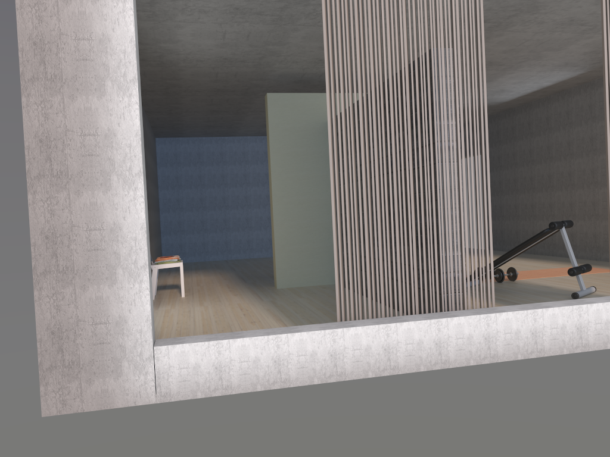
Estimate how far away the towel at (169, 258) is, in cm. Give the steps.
Opposite edges: (155, 260), (180, 257)
Actual span ≈ 31.0 cm
Apparent span = sqrt((180 - 155)^2 + (260 - 257)^2) = 25 px
Focal length ≈ 530 px
Distance = focal length * actual span / apparent span = 530 * 31.0 / 25 = 657.2 cm
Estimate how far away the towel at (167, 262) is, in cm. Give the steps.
Opposite edges: (154, 263), (180, 260)
Actual span ≈ 33.2 cm
Apparent span = sqrt((180 - 154)^2 + (263 - 260)^2) = 26 px
Distance = focal length * actual span / apparent span = 530 * 33.2 / 26 = 676.8 cm
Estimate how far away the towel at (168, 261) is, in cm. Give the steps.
Opposite edges: (154, 262), (180, 259)
Actual span ≈ 32.0 cm
Apparent span = sqrt((180 - 154)^2 + (262 - 259)^2) = 26 px
Distance = focal length * actual span / apparent span = 530 * 32.0 / 26 = 652.3 cm
